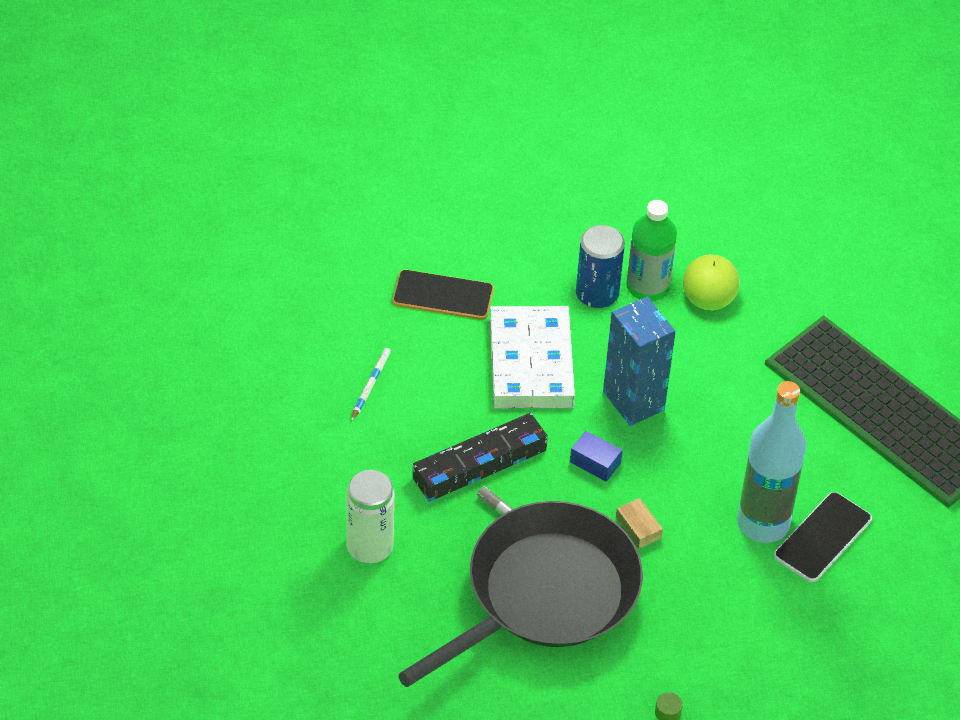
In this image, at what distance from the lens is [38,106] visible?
15.011 ft

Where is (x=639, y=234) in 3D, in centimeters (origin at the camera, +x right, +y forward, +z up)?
(23.6, 427.6, 18.6)

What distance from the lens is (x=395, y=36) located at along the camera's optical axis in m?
4.70

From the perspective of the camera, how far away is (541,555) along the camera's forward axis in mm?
4059

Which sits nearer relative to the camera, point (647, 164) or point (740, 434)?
point (740, 434)

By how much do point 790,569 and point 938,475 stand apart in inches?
10.81

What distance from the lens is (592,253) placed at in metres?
4.26

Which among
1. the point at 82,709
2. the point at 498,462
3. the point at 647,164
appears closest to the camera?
the point at 82,709

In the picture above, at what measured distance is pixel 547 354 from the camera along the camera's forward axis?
425.6 centimetres

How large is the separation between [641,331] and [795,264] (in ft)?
1.42

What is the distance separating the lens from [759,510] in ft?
13.24

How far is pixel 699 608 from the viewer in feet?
13.18

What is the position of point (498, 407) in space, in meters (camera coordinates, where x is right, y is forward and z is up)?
(0.027, 4.226, -0.069)

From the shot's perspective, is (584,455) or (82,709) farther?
(584,455)

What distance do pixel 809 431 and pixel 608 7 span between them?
3.001 ft

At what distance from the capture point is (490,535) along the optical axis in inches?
159.01

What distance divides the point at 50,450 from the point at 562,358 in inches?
29.81

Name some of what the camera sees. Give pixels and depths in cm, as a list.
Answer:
- pan (547, 579): 403.4 cm
- bottle (652, 253): 428.1 cm
